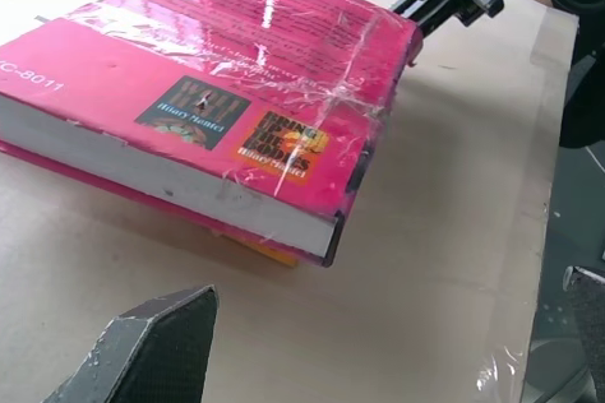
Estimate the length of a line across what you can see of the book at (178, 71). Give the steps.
Actual size ≈ 16.3 cm
Edge pixels: (46, 23), (374, 144)
Apparent size = sqrt((374 - 46)^2 + (144 - 23)^2) = 350 px
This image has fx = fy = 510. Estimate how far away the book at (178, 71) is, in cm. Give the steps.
Distance from the camera = focal length * actual size / apparent size = 510 * 16.3 / 350 = 23.8 cm
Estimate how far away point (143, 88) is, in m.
0.217
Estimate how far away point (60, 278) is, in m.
0.213
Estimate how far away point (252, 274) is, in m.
0.238
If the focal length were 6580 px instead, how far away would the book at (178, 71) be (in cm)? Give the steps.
Distance from the camera = focal length * actual size / apparent size = 6580 * 16.3 / 350 = 306.4 cm
